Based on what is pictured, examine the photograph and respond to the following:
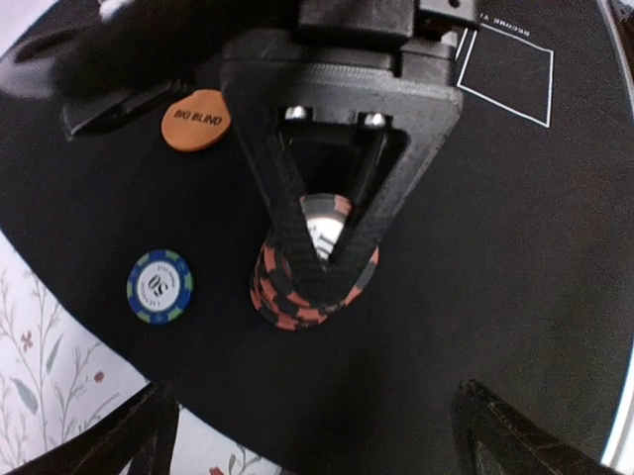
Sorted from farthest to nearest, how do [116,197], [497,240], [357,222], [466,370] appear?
1. [116,197]
2. [497,240]
3. [466,370]
4. [357,222]

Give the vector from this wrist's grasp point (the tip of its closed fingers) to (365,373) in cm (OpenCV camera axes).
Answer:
(2.3, 1.2, 5.0)

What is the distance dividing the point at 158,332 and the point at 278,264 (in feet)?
0.29

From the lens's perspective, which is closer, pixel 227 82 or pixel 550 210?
pixel 227 82

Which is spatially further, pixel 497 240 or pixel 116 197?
pixel 116 197

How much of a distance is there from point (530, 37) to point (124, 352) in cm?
37.8

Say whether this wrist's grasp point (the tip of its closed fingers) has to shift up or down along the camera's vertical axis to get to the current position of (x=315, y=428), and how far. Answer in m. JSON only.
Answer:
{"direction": "down", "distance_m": 0.037}

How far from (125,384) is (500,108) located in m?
0.28

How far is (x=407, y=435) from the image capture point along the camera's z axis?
132 millimetres

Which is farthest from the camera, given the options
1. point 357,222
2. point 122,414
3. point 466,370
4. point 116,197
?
point 116,197

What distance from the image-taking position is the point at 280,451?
0.13 meters

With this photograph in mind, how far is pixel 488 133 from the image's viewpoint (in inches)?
7.27

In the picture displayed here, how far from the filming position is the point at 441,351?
144 millimetres

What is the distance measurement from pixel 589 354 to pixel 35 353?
1.068 feet

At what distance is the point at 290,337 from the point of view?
15.2 centimetres

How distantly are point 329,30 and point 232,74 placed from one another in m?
0.03

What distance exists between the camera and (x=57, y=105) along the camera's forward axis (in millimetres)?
221

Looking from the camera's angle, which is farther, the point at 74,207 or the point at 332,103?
the point at 74,207

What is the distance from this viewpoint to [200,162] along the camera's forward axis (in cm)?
18.8

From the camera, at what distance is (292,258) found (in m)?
0.11

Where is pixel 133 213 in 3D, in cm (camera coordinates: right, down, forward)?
(-10.7, -1.2, 18.0)

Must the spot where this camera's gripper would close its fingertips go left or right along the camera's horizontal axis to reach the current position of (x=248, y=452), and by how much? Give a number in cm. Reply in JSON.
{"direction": "left", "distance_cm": 3.2}

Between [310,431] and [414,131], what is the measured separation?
131 mm

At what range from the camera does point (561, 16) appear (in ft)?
0.77

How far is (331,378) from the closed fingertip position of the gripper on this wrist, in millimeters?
53

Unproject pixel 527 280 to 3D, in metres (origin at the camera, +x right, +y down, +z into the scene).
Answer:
(0.112, 0.025, 0.152)

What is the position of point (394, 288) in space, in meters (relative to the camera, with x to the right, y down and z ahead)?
(0.038, 0.026, 0.157)
